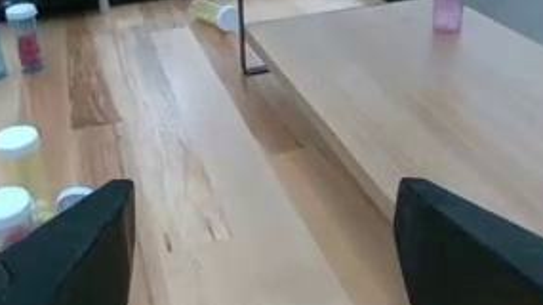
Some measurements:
pixel (389, 265) camera distance (centimetres):
34.3
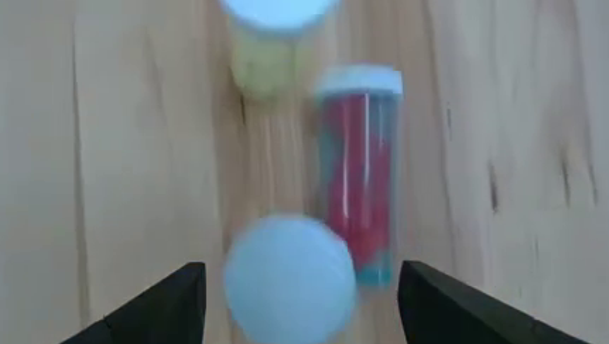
the white cap near (288, 283) camera distance (centimetres):
8.7
